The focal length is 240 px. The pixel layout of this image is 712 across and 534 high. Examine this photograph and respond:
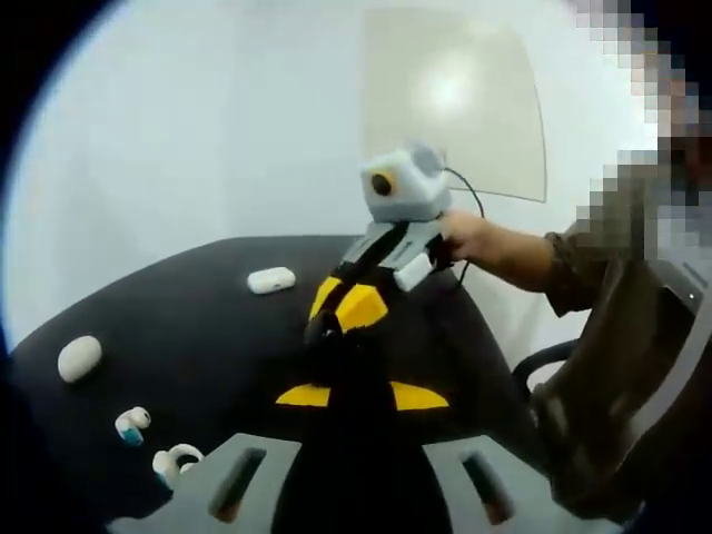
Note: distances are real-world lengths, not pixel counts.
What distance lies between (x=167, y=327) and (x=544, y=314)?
3.303ft

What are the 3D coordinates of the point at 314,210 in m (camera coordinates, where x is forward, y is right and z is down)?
(0.671, -0.145, -0.189)

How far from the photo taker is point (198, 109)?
45.3 cm

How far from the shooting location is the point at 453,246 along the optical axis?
0.799 feet

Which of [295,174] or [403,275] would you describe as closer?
[403,275]

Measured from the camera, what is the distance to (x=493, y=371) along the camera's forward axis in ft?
0.444

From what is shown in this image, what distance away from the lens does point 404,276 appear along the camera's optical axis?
0.177 metres

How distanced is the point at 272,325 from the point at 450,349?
151 millimetres

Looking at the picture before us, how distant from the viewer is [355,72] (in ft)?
1.722

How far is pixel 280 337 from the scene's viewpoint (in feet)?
0.587

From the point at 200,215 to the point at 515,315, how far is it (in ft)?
3.577

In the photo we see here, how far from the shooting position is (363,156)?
0.612 meters

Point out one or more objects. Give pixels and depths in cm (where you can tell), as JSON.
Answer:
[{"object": "black table", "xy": [190, 299], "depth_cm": 24.0}, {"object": "beige panel", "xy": [457, 107], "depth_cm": 53.1}, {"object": "oval white case", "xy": [80, 358]}, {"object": "rounded-rectangular white case", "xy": [272, 280], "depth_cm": 26.7}, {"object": "office chair", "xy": [545, 357], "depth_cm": 33.6}]

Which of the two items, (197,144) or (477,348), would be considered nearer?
(477,348)

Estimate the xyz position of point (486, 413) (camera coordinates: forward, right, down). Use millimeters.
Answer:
(99, 67, 75)

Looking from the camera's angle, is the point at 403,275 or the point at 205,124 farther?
the point at 205,124

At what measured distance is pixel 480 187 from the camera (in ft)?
1.973

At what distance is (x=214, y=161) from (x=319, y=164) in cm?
36.8
